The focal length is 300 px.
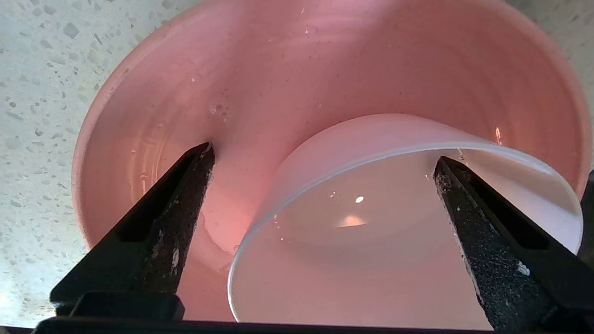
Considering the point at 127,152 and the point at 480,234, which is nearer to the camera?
the point at 480,234

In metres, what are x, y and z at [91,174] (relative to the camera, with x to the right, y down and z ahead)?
(-0.080, 0.001, 0.116)

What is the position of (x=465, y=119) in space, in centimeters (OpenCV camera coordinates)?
(7.3, -2.2, 13.1)

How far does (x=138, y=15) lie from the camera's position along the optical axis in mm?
104

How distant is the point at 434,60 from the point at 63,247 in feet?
0.655

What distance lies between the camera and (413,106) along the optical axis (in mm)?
127

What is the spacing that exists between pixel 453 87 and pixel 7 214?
21.2 centimetres

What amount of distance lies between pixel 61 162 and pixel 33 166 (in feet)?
0.042

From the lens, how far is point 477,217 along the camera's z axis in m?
0.093

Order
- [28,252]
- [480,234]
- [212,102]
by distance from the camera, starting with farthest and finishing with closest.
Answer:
[28,252] → [212,102] → [480,234]

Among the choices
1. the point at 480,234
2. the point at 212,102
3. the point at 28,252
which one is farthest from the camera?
the point at 28,252

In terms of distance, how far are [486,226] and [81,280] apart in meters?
0.107

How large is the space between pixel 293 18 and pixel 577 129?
0.117m

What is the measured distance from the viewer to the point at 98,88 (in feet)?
0.382

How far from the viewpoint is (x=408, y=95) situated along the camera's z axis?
0.125m

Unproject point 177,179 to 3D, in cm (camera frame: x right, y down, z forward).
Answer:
(-4.1, 0.3, 10.1)

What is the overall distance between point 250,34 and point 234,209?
0.265 ft

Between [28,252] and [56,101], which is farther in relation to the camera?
[28,252]

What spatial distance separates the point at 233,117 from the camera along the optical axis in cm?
12.5

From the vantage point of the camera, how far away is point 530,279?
72 mm

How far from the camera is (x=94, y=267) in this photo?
69mm

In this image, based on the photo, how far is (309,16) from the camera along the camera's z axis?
10.5 cm
